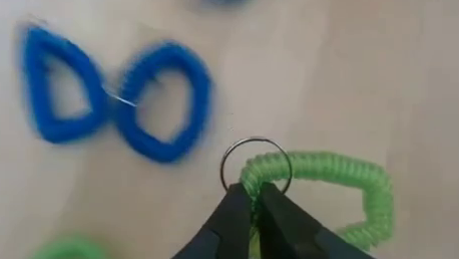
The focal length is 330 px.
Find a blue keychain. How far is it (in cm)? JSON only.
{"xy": [44, 45], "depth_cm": 15.3}
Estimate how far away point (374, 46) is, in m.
0.174
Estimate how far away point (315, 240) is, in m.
0.068
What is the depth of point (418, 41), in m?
0.177
